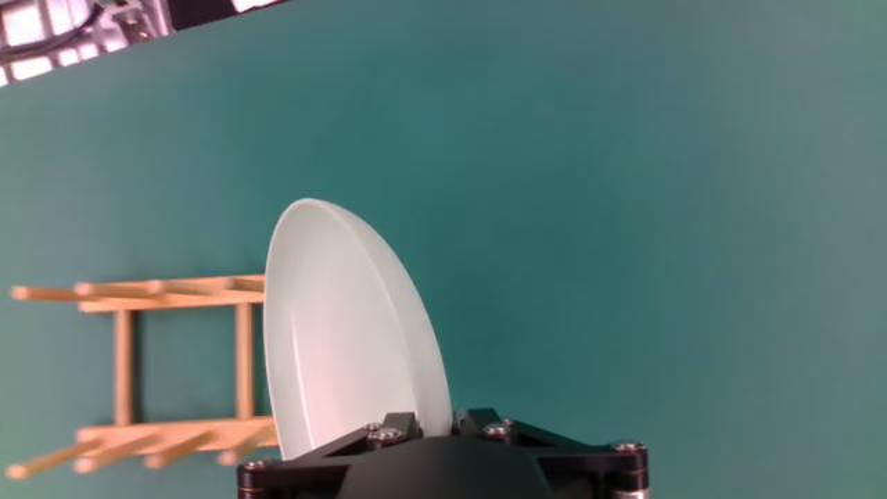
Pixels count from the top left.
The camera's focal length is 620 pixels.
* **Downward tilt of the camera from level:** 83 deg
